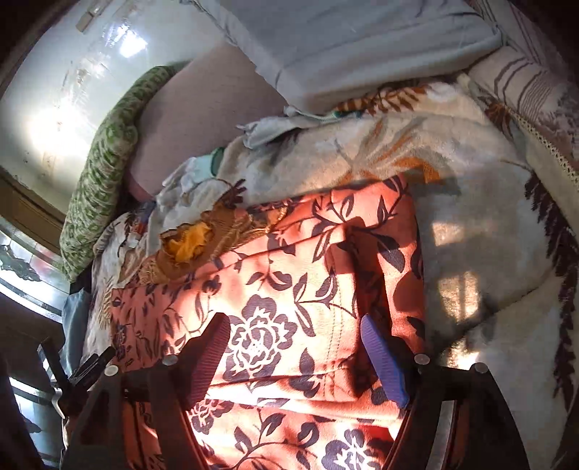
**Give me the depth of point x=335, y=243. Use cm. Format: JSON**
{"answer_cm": 15.8}

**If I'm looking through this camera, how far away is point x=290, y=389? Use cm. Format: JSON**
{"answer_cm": 13.5}

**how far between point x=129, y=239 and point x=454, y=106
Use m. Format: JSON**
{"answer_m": 0.689}

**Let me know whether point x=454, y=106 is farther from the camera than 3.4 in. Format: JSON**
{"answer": true}

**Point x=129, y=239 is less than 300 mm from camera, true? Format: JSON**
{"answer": false}

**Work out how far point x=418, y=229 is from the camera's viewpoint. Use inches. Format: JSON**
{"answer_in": 5.6}

